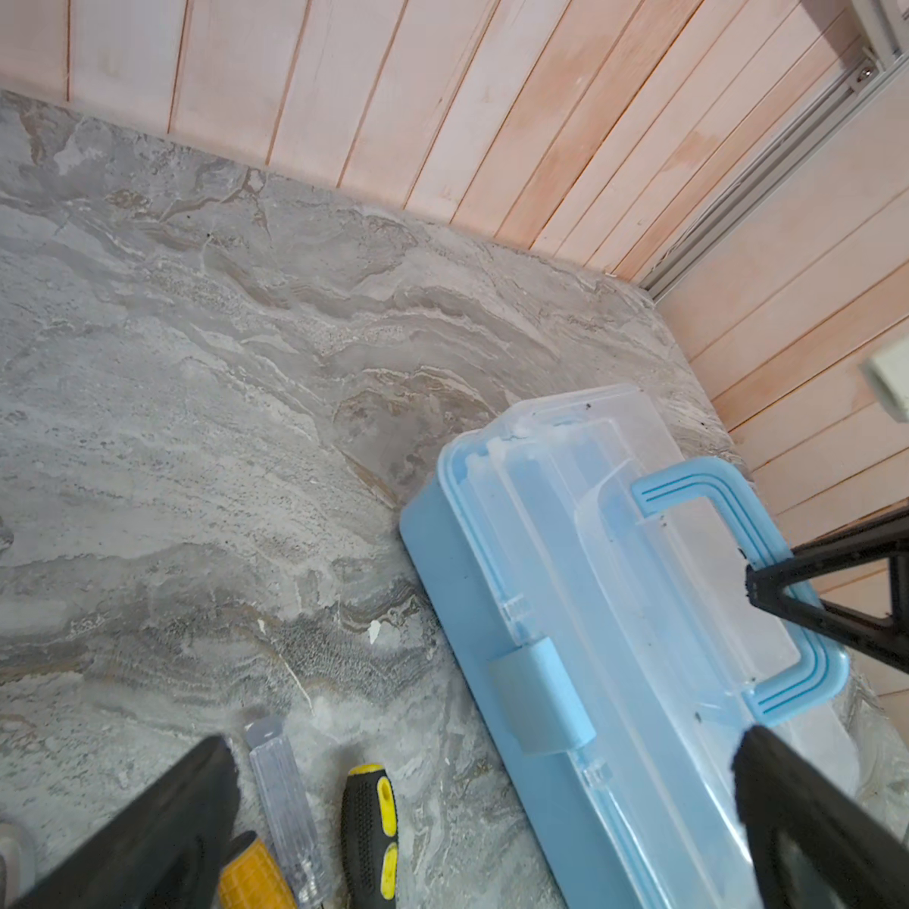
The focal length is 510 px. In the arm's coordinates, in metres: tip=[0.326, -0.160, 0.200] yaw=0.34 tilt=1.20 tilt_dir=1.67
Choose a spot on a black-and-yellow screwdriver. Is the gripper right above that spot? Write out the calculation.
Black-and-yellow screwdriver: at (370, 806)
Where the gripper would land: (244, 842)
Offset right in the picture ≈ 0.048 m
Offset up in the picture ≈ 0.013 m
Picture right, in the arm's axes = (cos(yaw), sin(yaw)) = (cos(0.34), sin(0.34)) = (0.943, 0.333)
Picture up, in the arm's axes = (-sin(yaw), cos(yaw)) = (-0.333, 0.943)
Move = offset right × picture right + offset up × picture up = 0.048 × (0.943, 0.333) + 0.013 × (-0.333, 0.943) = (0.041, 0.028) m
Target = tip + move = (0.326, -0.160) + (0.041, 0.028) = (0.367, -0.132) m
Length of the move = √(0.041² + 0.028²) = 0.050 m
Lined up (within 0.02 m)? 0.050 ≥ 0.02, so no
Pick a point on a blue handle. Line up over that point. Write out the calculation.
Blue handle: at (809, 683)
Where the gripper would land: (244, 842)
Offset right in the picture ≈ 0.206 m
Offset up in the picture ≈ 0.053 m
Picture right, in the arm's axes = (cos(yaw), sin(yaw)) = (cos(0.34), sin(0.34)) = (0.943, 0.333)
Picture up, in the arm's axes = (-sin(yaw), cos(yaw)) = (-0.333, 0.943)
Move = offset right × picture right + offset up × picture up = 0.206 × (0.943, 0.333) + 0.053 × (-0.333, 0.943) = (0.177, 0.119) m
Target = tip + move = (0.326, -0.160) + (0.177, 0.119) = (0.503, -0.041) m
Length of the move = √(0.177² + 0.119²) = 0.213 m
Lined up before the move (within 0.02 m)? 0.213 ≥ 0.02, so no
